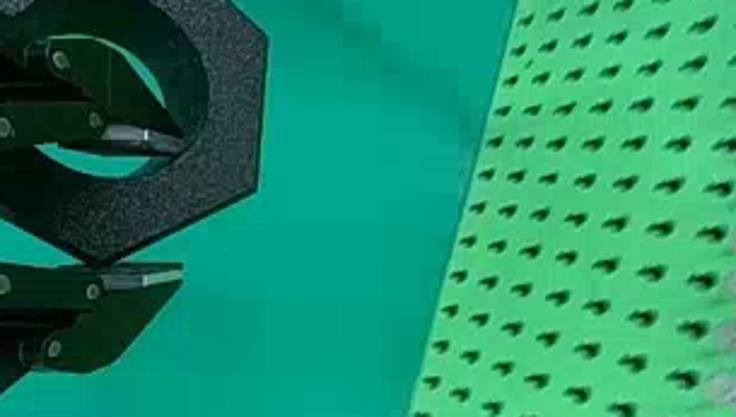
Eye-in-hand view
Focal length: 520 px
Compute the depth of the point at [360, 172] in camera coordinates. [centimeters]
It's roughly 64.8 centimeters from the lens.
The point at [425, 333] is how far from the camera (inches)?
It's 28.8 inches away.
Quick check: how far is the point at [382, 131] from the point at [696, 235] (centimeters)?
I get 37.3 centimeters.
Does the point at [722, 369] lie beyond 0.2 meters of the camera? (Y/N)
Y
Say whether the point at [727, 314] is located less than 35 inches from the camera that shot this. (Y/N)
Y
